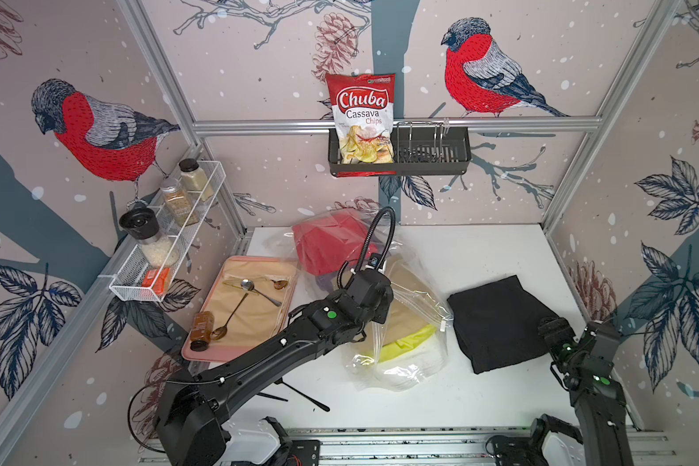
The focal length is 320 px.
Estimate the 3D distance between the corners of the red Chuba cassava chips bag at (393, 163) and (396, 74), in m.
0.23
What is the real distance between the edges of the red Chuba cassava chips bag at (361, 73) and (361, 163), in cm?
22.7
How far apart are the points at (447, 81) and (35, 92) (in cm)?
87.6
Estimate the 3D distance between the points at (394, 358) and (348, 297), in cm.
38.8
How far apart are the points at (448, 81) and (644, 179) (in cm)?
56.4
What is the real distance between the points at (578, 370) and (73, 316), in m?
0.94
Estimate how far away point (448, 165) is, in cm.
94.1
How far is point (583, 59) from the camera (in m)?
0.85
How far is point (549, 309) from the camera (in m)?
0.91
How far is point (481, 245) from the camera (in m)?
1.18
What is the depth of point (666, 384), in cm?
76.8
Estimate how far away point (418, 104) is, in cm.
93.8
